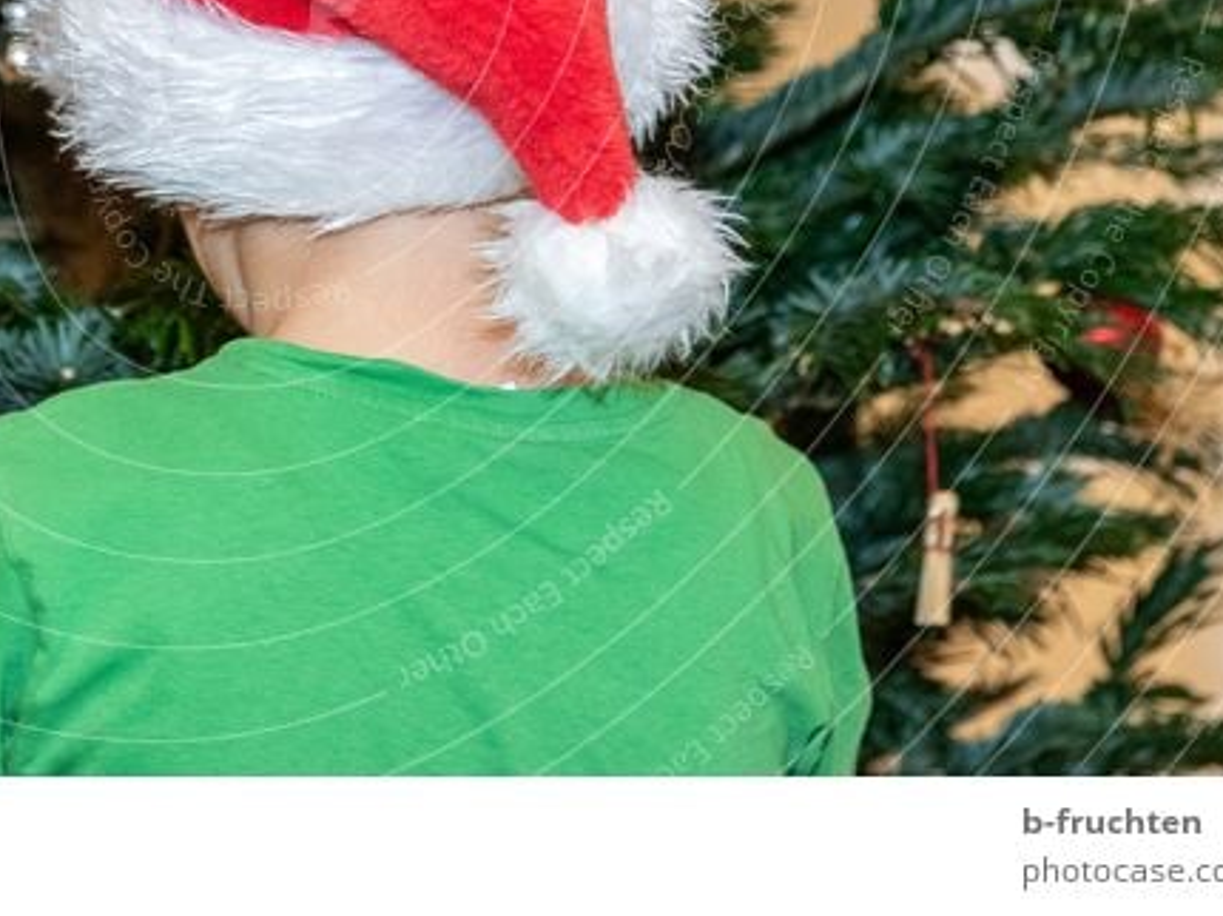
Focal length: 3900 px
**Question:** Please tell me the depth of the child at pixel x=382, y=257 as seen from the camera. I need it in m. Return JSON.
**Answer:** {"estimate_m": 1.47}

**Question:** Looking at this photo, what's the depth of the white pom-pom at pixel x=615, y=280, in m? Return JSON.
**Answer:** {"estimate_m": 1.43}

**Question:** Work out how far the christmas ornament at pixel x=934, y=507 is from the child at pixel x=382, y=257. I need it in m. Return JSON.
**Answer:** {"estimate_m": 0.33}

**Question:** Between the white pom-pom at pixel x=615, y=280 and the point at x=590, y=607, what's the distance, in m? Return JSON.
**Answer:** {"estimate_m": 0.14}

